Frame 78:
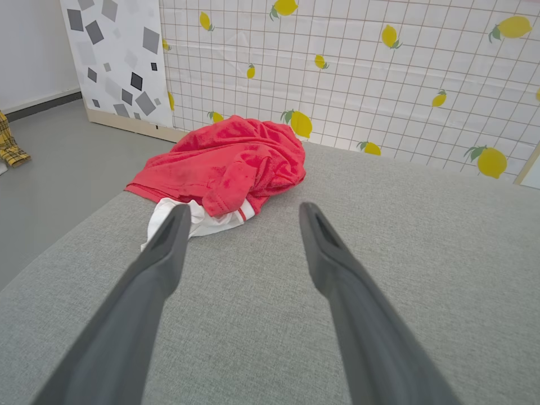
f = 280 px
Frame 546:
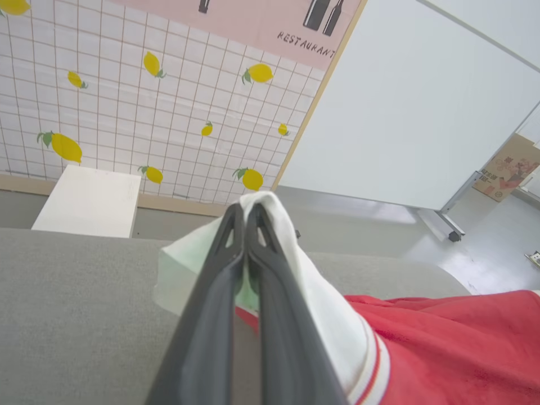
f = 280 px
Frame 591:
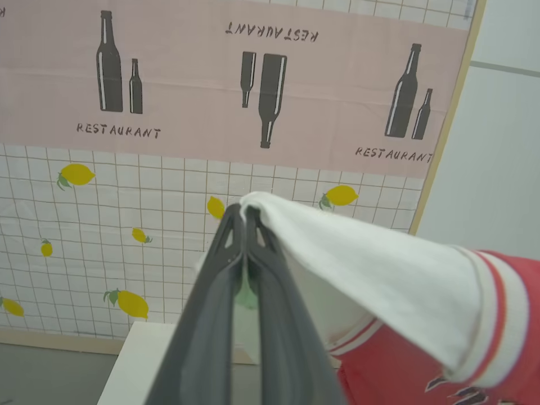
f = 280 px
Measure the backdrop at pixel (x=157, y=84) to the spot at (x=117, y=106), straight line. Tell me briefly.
roughly 94 mm

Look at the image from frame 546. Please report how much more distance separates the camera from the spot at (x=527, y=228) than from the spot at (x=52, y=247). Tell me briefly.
Around 1948 mm, I think.

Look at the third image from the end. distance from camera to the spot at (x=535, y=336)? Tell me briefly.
230 mm or so.

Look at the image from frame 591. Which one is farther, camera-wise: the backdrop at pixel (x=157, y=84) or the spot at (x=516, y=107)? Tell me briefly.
I think the spot at (x=516, y=107).

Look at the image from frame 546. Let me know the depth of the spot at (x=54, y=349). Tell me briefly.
The spot at (x=54, y=349) sits about 264 mm away.

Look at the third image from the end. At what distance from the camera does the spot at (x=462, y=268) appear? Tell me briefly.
The depth is 278 mm.

